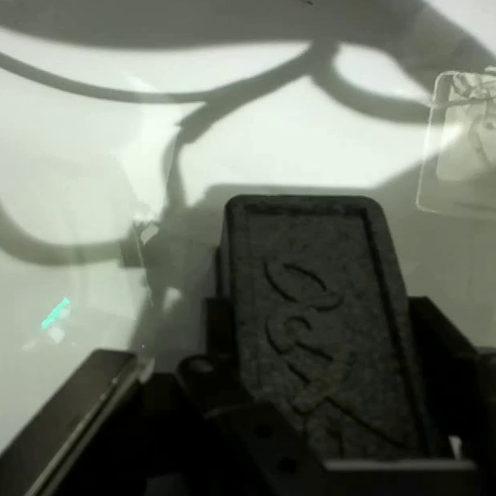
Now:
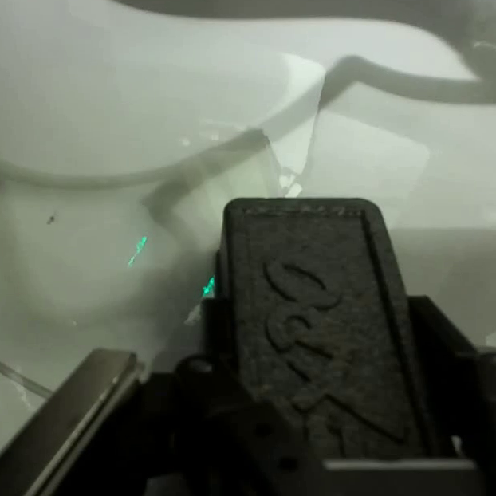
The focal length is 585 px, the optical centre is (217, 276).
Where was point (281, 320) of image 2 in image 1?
moved
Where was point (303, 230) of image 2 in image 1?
moved
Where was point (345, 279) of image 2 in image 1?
moved
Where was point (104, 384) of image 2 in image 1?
on the gripper
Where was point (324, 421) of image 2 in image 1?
moved
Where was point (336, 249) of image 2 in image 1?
moved
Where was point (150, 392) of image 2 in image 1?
on the gripper
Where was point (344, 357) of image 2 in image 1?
moved
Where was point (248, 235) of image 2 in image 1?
moved
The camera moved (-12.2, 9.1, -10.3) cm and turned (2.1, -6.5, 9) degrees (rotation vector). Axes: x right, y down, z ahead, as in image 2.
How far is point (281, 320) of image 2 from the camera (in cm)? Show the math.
Match in image 1: it moved, so can't triangulate
Depth ≈ 15.0 cm
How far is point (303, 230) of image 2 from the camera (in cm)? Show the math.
Match in image 1: it moved, so can't triangulate
Depth ≈ 17.4 cm
